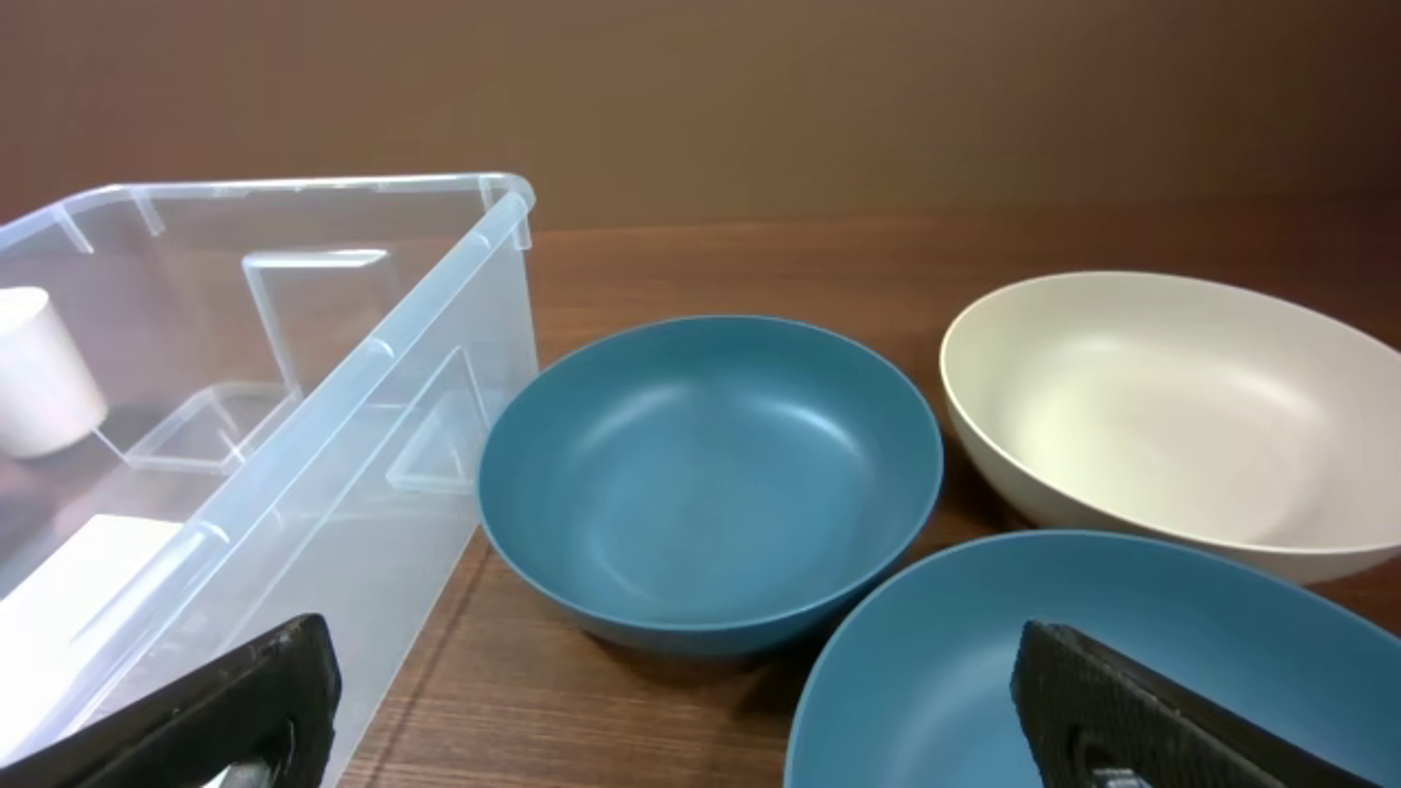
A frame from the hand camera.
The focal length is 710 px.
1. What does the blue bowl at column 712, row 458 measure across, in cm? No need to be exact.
19 centimetres
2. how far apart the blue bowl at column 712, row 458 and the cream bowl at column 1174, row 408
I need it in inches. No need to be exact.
10 inches
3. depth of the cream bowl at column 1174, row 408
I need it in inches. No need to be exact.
15 inches
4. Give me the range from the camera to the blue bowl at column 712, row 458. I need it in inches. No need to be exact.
15 inches
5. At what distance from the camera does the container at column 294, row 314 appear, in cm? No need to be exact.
41 centimetres
